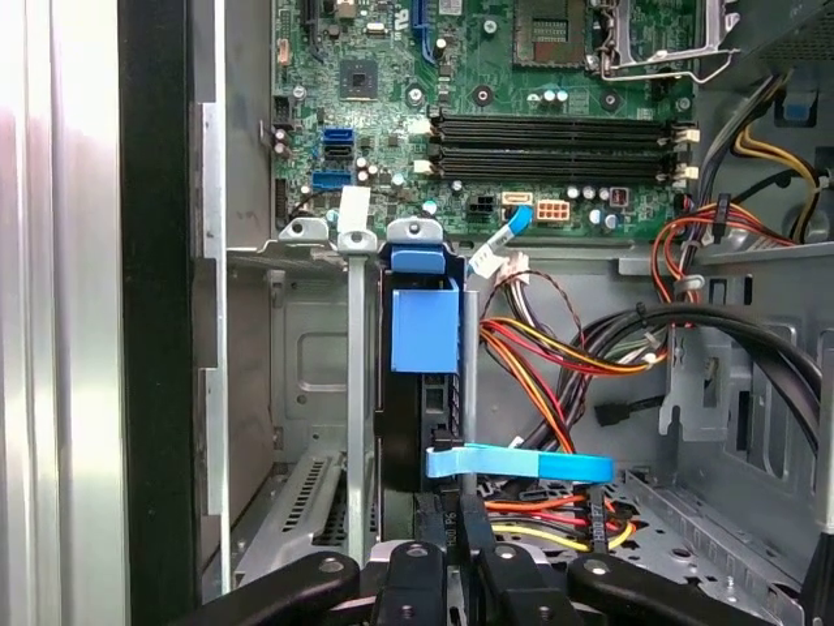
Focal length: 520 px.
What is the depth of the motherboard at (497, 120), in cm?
30.2
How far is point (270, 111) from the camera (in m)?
0.290
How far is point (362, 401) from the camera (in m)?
0.166
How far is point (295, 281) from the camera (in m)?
0.313
